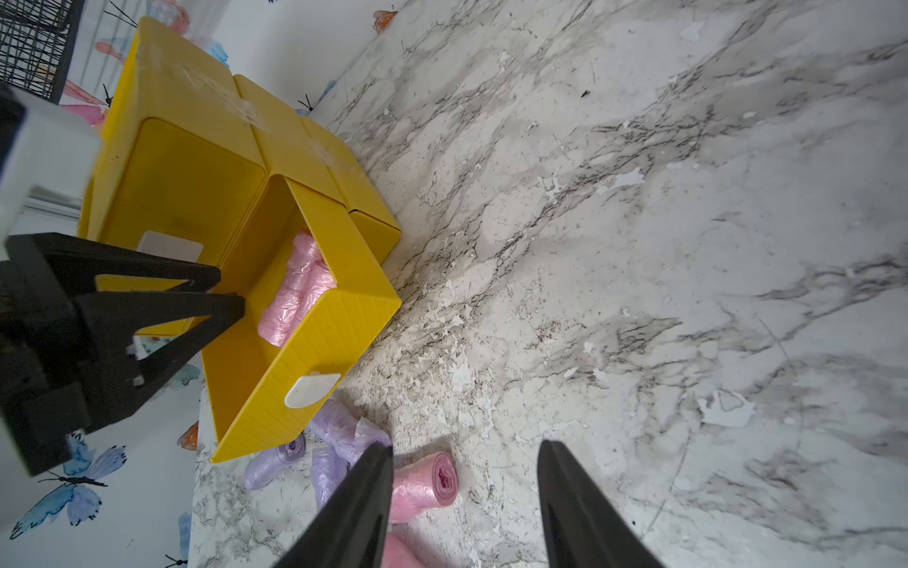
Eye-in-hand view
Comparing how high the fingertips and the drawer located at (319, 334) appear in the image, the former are lower.
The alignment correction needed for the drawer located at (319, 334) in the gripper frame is 3.8 in left and 1.6 in down.
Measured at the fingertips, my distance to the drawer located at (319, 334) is 6.2 in.
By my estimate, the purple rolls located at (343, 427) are 12.9 in from the camera.
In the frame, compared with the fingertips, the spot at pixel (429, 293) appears higher.
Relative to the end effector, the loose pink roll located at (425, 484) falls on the left.
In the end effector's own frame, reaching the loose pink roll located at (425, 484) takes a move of 1.0 in left, 6.4 in down and 3.9 in forward.
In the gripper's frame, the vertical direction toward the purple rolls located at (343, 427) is down.
